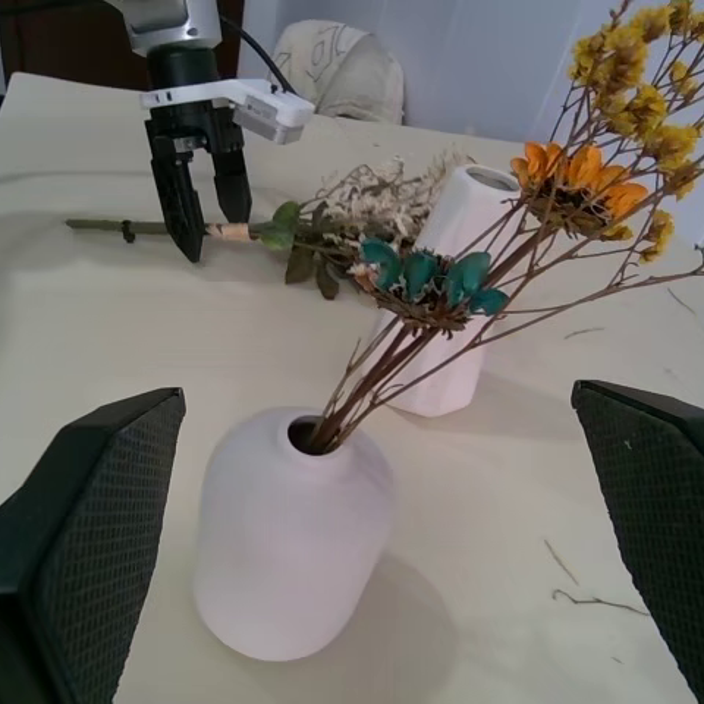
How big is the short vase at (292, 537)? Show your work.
Real size ≈ 7.1 cm
Opposite edges: (201, 492), (370, 577)
Size in pixels = √((370 - 201)² + (577 - 492)²) = 189 px
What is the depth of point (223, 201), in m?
0.460
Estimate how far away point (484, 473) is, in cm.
35.1
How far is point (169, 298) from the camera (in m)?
0.417
